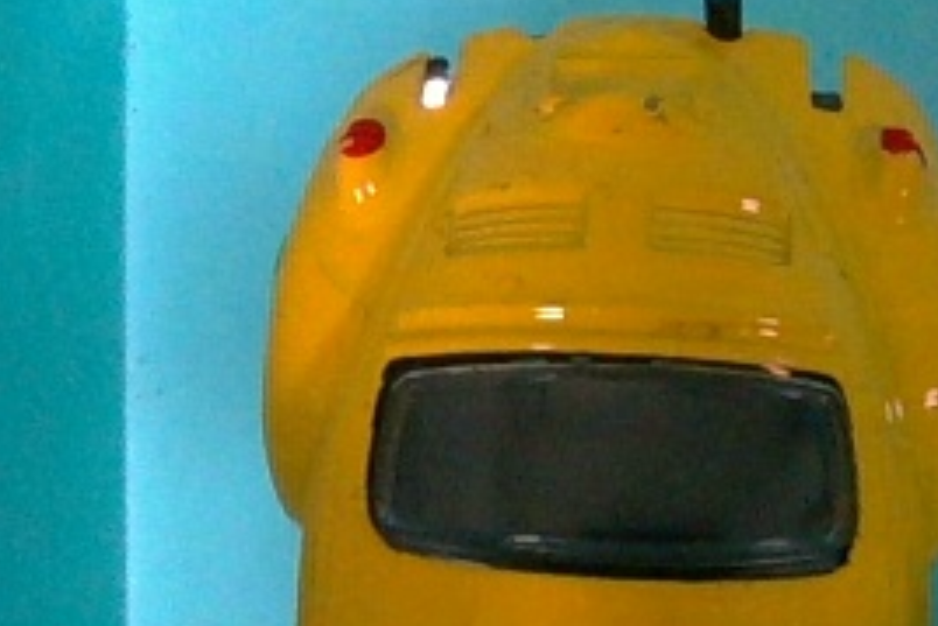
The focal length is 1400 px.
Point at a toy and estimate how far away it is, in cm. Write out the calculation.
Location: (628, 389)
Edge pixels: (302, 596), (925, 596)
Size in the image = 925 - 302 = 623 px
Actual size ≈ 3.5 cm
Depth = focal length × actual size / size in the image = 1400 × 3.5 / 623 = 7.9 cm
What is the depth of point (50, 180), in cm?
15.6
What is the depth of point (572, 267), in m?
0.08
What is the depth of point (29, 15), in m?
0.15
